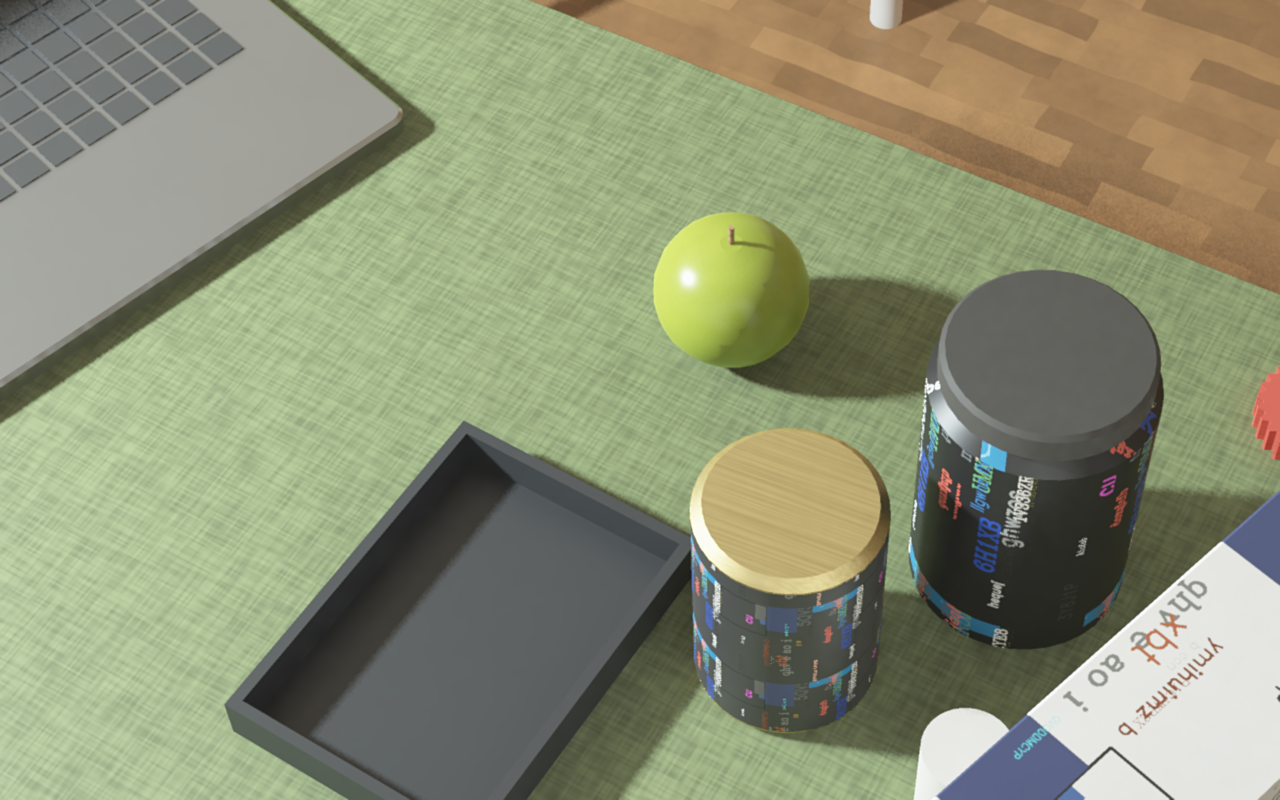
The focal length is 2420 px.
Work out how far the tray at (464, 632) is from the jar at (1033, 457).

about 25.3 centimeters

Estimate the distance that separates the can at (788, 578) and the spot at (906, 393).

about 20.7 centimeters

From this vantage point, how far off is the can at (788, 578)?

about 87.0 centimeters

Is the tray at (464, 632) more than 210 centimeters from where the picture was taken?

nope

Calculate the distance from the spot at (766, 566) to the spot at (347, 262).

about 32.3 centimeters

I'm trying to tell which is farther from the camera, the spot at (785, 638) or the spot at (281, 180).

the spot at (281, 180)

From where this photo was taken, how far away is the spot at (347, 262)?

about 111.1 centimeters

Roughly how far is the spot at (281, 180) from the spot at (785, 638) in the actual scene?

about 37.2 centimeters

